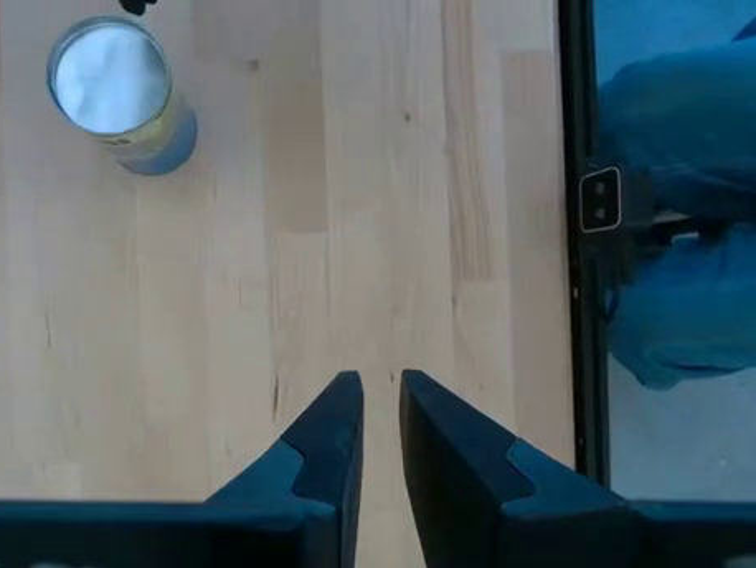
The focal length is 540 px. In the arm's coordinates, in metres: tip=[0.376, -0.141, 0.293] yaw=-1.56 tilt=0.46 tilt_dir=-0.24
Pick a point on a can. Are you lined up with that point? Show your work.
Can: pixel (151, 147)
Spot straight below the gripper: (293, 366)
Offset right in the picture ≈ -0.093 m
Offset up in the picture ≈ 0.137 m
Picture right, in the arm's axes = (cos(yaw), sin(yaw)) = (cos(-1.56), sin(-1.56)) = (0.011, -1.000)
Picture up, in the arm's axes = (-sin(yaw), cos(yaw)) = (1.000, 0.011)
Move = offset right * picture right + offset up * picture up = -0.093 * (0.011, -1.000) + 0.137 * (1.000, 0.011) = (0.136, 0.095) m
Target = tip + move = (0.376, -0.141) + (0.136, 0.095) = (0.512, -0.046) m
Distance to move = sqrt(0.136^2 + 0.095^2) = 0.166 m
Lined up (within 0.02 m)? 0.166 >= 0.02, so no
